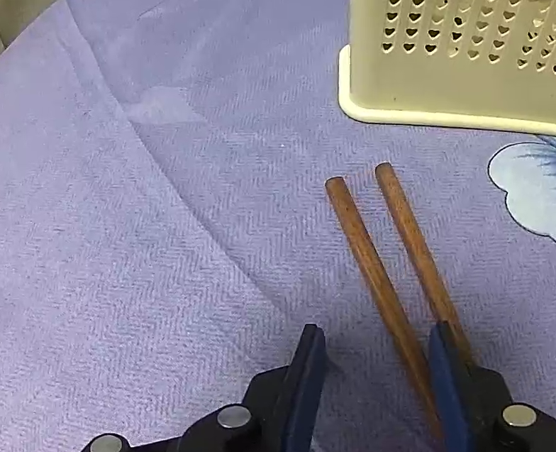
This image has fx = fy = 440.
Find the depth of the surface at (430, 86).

168 mm or so.

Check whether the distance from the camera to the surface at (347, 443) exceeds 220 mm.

No

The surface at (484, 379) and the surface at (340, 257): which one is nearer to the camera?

The surface at (484, 379), it seems.

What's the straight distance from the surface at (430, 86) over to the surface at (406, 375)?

Somewhere around 117 mm.

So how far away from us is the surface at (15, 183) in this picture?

Roughly 182 mm.

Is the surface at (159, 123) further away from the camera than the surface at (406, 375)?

Yes

